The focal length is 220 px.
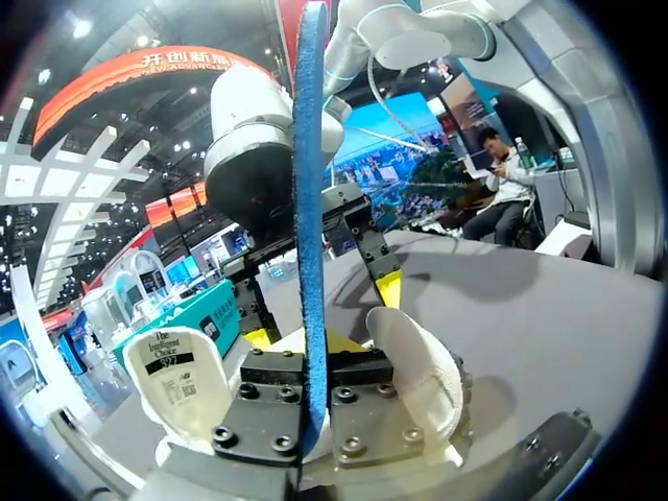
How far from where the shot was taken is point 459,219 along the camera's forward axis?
2.987 meters

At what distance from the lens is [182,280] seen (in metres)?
5.150

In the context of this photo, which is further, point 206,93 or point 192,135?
point 192,135

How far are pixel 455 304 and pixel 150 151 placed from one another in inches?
264.80

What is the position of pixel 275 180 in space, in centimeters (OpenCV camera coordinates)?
(-3.2, -4.3, 13.0)

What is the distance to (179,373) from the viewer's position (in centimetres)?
10.7

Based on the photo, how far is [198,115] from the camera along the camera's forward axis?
4040 millimetres

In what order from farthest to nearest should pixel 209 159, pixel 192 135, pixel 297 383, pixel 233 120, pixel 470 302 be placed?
pixel 192 135, pixel 470 302, pixel 233 120, pixel 209 159, pixel 297 383

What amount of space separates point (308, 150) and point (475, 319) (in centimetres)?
25.4

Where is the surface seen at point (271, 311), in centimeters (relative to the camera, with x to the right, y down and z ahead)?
(-16.2, 18.4, 62.8)

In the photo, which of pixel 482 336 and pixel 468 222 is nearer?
pixel 482 336

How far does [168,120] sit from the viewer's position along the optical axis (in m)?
3.575

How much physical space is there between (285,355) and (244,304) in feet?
0.336

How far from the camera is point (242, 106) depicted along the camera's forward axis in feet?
0.577

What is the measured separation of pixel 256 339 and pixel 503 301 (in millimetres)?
271

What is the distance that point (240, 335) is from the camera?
0.527 metres

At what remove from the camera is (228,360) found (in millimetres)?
401
